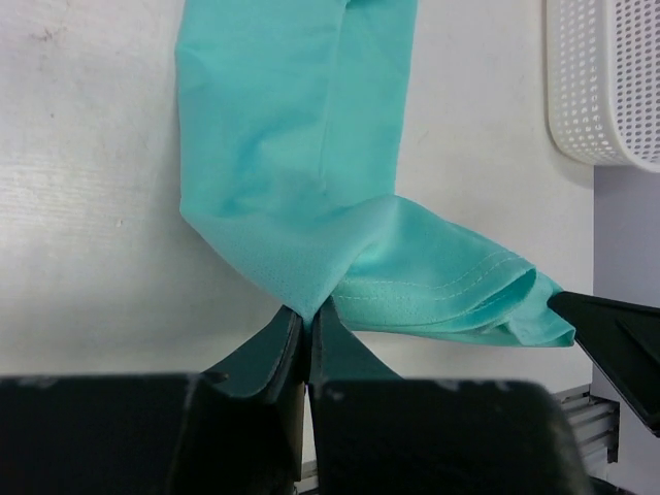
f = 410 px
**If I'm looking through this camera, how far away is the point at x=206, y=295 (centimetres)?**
28.3 cm

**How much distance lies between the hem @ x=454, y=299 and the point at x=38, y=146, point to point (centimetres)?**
24.0 cm

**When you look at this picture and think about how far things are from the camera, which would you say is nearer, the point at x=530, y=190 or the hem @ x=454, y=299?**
The hem @ x=454, y=299

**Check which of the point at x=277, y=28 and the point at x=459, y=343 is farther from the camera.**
The point at x=459, y=343

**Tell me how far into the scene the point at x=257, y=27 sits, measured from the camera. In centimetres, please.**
30.7 cm

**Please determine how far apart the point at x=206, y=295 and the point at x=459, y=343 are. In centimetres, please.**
28.1 cm

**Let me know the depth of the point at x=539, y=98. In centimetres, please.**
53.9 cm

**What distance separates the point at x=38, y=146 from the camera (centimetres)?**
23.0 cm

